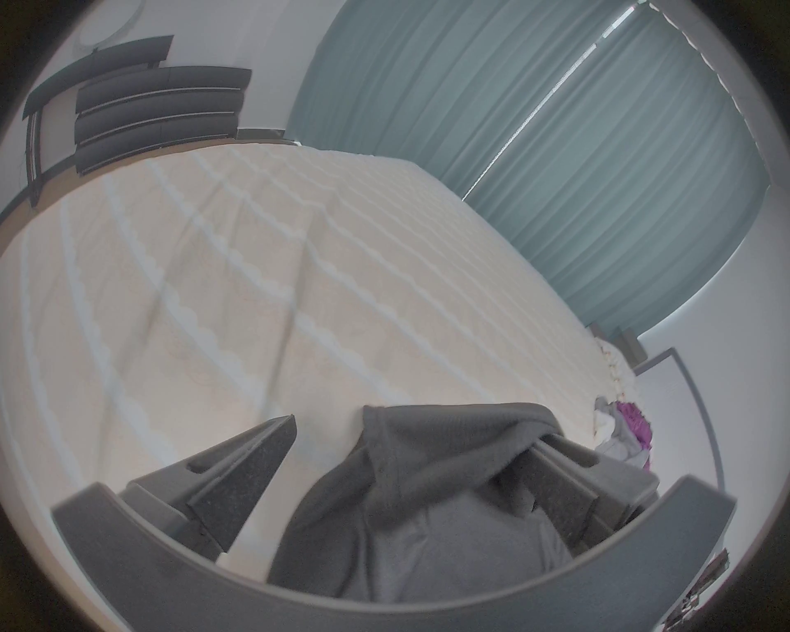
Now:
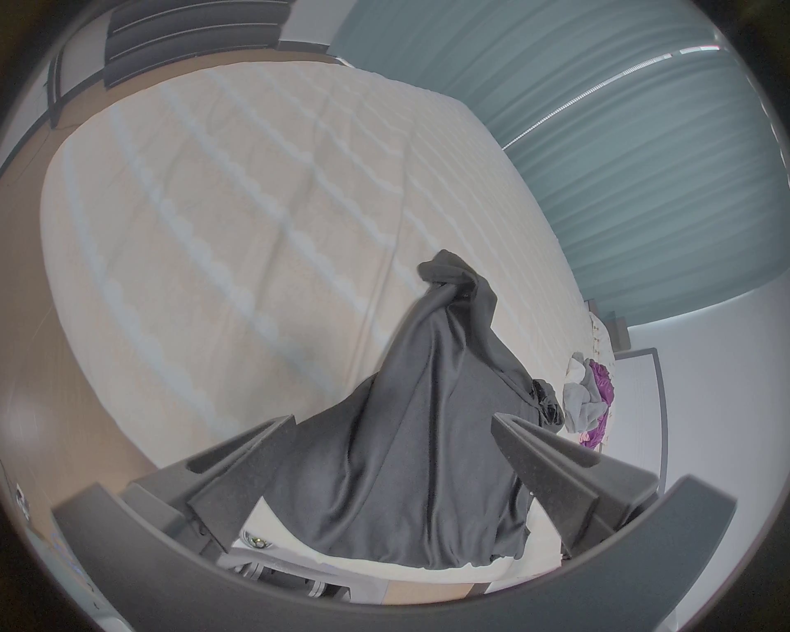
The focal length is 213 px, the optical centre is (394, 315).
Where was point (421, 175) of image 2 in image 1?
[337, 254]
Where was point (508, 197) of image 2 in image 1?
[475, 247]
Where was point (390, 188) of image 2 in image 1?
[275, 290]
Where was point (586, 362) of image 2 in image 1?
[613, 407]
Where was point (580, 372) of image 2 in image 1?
[610, 425]
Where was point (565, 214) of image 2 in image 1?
[541, 245]
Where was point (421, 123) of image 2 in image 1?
[351, 188]
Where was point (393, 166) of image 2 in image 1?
[289, 253]
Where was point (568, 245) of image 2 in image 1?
[553, 276]
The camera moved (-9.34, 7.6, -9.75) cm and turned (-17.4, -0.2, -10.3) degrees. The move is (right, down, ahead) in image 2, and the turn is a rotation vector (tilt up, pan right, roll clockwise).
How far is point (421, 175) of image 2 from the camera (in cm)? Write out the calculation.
In image 1: (337, 254)
Lens distortion: too large to triangulate
Depth ≈ 31.5 cm
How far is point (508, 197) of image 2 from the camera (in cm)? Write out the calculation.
In image 1: (475, 247)
Lens distortion: too large to triangulate
Depth ≈ 59.2 cm
